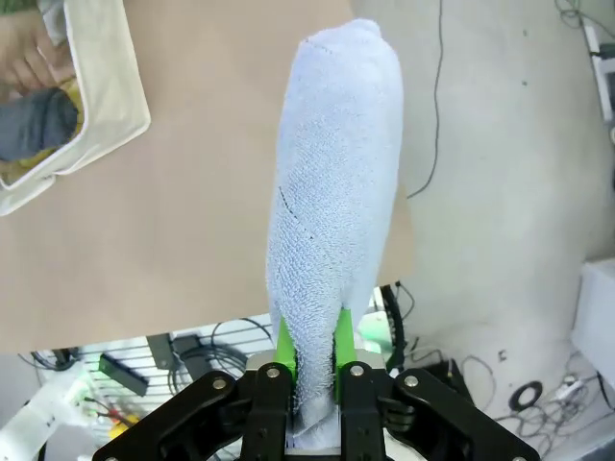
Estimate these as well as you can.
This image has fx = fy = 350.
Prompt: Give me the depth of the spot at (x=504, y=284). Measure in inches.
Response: around 56.6 in

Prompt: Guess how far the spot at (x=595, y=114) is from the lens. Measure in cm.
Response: around 116.7 cm

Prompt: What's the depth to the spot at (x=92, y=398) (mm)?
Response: around 792 mm

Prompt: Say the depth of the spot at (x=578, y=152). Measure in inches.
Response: around 48.4 in

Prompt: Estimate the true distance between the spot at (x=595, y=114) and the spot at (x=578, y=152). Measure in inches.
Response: around 8.9 in

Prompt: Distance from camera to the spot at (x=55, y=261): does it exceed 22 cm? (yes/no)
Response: yes

